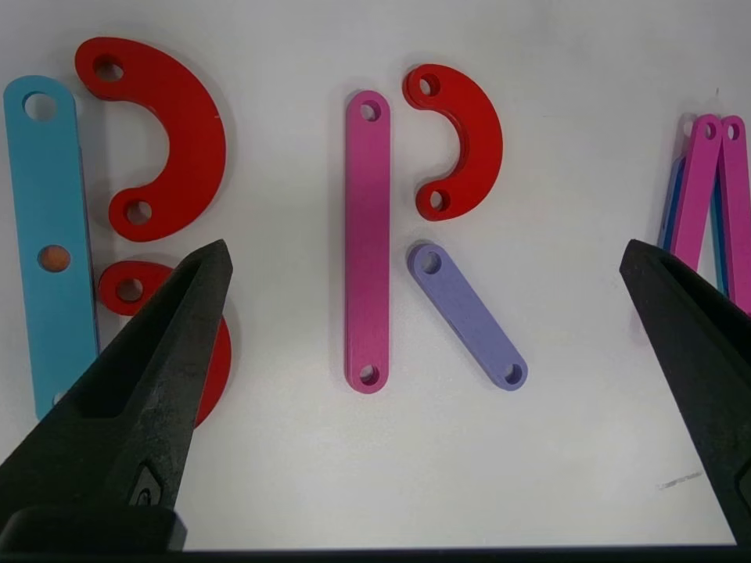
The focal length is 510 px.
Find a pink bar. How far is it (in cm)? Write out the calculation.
Position in the image: (366, 157)
Opposite edges: (367, 91), (367, 392)
Apparent size = 392 − 91 = 301 px
Physical size ≈ 12.9 cm
Depth = focal length × physical size / apparent size = 510 × 12.9 / 301 = 21.9 cm
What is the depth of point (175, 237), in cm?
19.5
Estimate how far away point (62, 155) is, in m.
0.171
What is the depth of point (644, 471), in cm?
29.2
